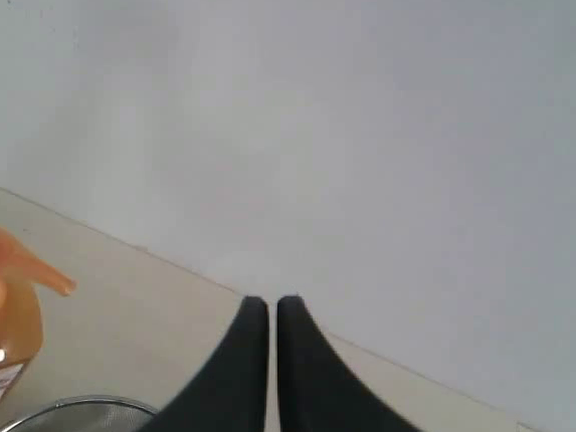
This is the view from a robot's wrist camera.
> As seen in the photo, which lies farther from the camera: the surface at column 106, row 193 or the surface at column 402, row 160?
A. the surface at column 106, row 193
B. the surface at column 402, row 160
A
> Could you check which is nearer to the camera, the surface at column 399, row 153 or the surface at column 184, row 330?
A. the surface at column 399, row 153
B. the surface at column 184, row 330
A
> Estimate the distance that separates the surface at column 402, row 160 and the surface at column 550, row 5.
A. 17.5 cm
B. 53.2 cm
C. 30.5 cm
A
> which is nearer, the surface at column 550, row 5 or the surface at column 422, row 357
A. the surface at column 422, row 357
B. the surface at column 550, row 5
B
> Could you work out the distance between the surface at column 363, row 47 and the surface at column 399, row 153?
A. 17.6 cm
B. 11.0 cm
B
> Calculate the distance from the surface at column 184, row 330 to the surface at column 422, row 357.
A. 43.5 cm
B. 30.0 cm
B
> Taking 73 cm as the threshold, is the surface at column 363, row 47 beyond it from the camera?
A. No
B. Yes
A
